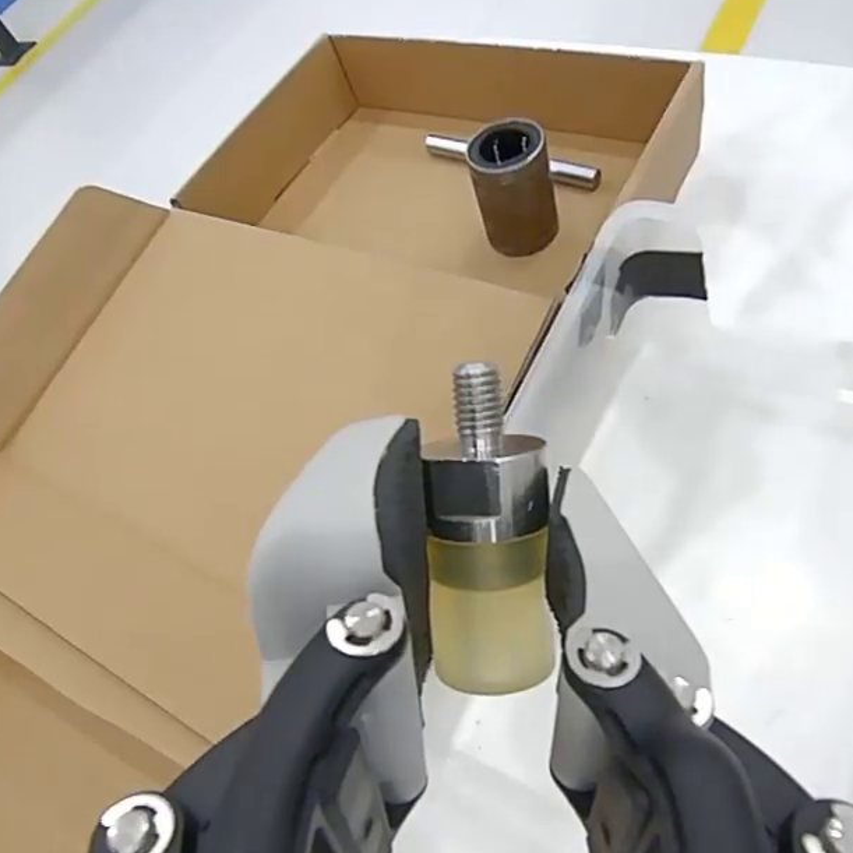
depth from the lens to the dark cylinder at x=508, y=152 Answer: 17.3 inches
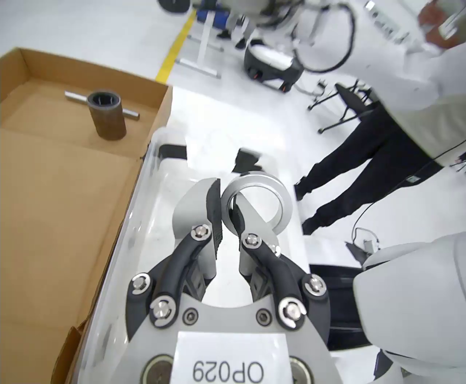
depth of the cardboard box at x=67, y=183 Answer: 8.2 inches
